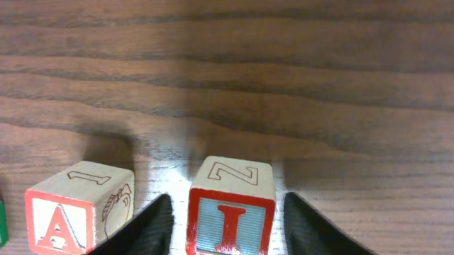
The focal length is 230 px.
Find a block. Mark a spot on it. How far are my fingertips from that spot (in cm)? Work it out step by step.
Where the fingertips would meet: pixel (224, 210), depth ≈ 9.5 cm
Block: pixel (232, 192), depth ≈ 7.7 cm
Ahead = object depth − fingertip depth = 7.7 − 9.5 = -1.8 cm
Right of the fingertips ≈ 0.3 cm
Down from the fingertips ≈ -1.3 cm
Total distance = √(ahead² + right² + down²) = √((-1.8)² + 0.3² + (-1.3)²) = 2.2 cm
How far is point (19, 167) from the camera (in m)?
0.12
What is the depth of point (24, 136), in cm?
11.8
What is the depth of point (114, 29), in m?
0.10
